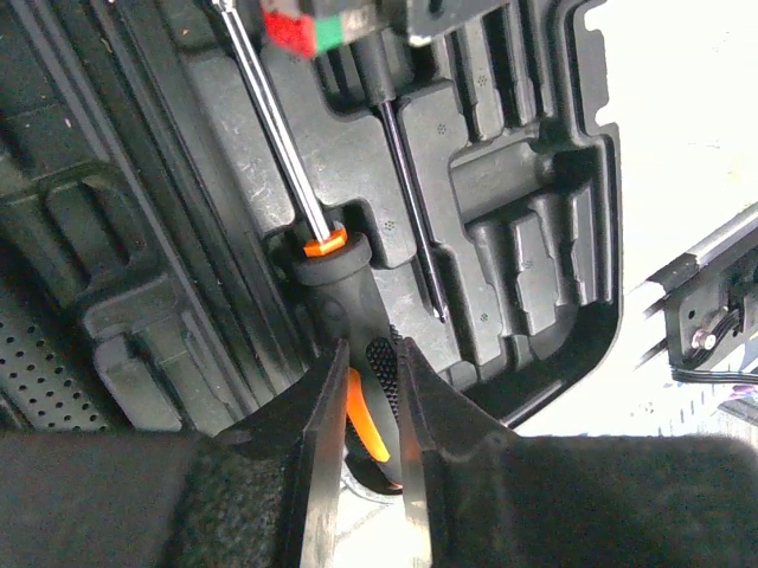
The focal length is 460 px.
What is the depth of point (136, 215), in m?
0.130
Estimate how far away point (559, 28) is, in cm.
15.5
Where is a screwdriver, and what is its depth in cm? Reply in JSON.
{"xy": [346, 304], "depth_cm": 13.9}
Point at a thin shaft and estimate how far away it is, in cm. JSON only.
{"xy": [396, 142], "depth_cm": 14.4}
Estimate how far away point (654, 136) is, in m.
0.230
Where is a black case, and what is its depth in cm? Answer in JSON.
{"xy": [148, 219], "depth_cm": 12.3}
